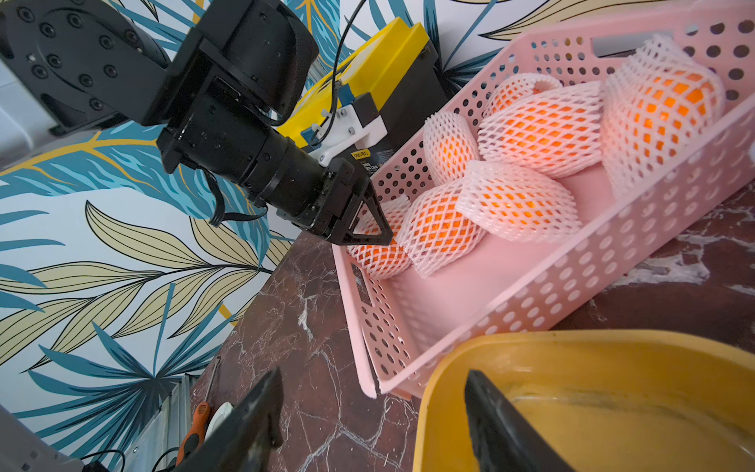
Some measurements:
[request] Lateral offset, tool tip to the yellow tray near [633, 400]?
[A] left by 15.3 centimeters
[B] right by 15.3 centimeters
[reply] [B] right by 15.3 centimeters
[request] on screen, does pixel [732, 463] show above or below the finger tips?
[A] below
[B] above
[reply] [A] below
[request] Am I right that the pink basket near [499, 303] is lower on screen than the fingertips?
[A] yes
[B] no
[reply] [B] no
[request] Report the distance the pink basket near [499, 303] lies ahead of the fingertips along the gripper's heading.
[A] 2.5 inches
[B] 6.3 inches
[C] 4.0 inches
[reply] [A] 2.5 inches
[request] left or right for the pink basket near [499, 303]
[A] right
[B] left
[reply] [A] right
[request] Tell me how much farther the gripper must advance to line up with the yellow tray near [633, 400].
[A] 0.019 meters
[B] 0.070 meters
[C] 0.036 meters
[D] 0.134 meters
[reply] [C] 0.036 meters
